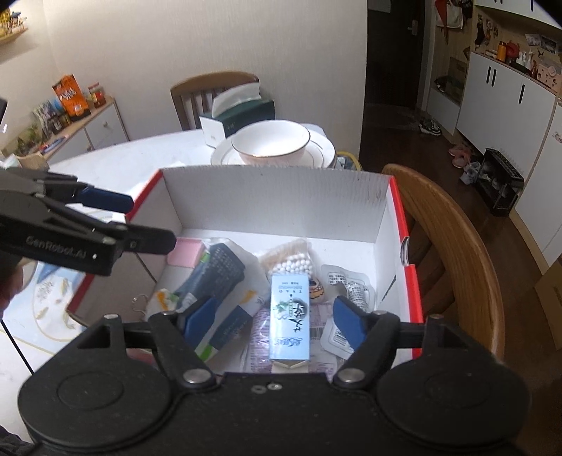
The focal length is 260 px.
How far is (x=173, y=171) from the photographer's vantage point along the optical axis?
0.300 metres

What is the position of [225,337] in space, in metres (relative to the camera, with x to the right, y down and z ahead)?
(-0.044, 0.087, 0.219)

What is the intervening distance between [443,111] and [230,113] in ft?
8.334

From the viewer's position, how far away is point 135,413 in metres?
0.039

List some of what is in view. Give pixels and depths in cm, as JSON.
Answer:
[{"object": "cotton swab bag", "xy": [293, 261], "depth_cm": 25.8}, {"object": "green tissue box", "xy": [239, 112], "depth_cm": 48.1}, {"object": "tissue pack", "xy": [214, 276], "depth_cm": 19.4}, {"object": "light blue box", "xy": [291, 312], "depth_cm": 19.6}, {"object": "white bowl", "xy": [270, 141], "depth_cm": 40.0}, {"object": "pink eraser", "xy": [185, 252], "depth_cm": 34.5}]

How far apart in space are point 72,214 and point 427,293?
48.6 centimetres

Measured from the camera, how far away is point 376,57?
2059 mm

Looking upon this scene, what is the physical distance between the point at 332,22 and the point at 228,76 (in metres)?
0.538

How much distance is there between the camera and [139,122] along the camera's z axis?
119.4 centimetres

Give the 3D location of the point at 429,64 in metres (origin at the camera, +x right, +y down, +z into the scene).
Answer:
(1.622, -1.845, 1.919)

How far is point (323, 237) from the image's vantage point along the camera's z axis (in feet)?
1.113

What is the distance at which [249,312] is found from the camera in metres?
0.232

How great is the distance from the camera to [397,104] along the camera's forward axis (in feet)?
8.041

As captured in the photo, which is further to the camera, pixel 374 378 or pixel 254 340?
pixel 254 340

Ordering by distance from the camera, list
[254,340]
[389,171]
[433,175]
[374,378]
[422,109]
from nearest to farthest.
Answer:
[374,378]
[254,340]
[389,171]
[433,175]
[422,109]

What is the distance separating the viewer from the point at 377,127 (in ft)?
7.074

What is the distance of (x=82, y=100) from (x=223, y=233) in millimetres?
1209

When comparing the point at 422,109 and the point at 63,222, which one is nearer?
the point at 63,222
